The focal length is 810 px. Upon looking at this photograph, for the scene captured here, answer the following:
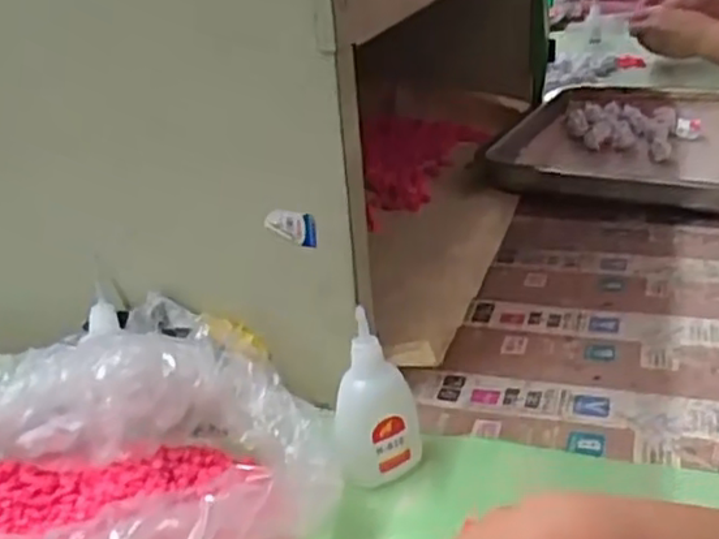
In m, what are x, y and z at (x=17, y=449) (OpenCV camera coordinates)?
(-0.179, 0.095, 0.434)

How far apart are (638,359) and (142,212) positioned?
0.320 m

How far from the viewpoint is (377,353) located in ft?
1.351

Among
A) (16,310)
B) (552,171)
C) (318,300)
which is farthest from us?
(552,171)

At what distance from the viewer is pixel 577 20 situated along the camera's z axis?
1.250m

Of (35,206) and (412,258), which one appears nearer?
(35,206)

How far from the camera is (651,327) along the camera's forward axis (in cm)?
53.0

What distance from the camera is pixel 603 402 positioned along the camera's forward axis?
1.532 feet

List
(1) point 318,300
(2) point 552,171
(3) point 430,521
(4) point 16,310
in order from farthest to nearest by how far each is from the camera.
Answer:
(2) point 552,171 > (4) point 16,310 > (1) point 318,300 > (3) point 430,521

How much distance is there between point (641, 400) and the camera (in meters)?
0.465

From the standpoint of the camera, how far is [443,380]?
505 millimetres

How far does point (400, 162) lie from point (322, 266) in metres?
0.357

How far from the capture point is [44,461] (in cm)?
43.4

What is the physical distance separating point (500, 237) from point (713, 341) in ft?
0.671

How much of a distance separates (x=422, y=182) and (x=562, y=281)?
0.674 feet

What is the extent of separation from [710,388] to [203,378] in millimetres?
293

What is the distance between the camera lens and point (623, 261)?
2.024ft

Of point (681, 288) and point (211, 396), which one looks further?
point (681, 288)

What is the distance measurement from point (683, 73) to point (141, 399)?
84.7 centimetres

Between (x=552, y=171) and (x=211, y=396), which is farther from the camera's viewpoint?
(x=552, y=171)

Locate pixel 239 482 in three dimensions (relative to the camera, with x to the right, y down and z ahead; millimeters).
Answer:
(-53, 95, 362)

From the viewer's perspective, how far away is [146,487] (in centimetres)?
39.7

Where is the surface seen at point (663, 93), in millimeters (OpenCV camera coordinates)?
(330, -191, 862)
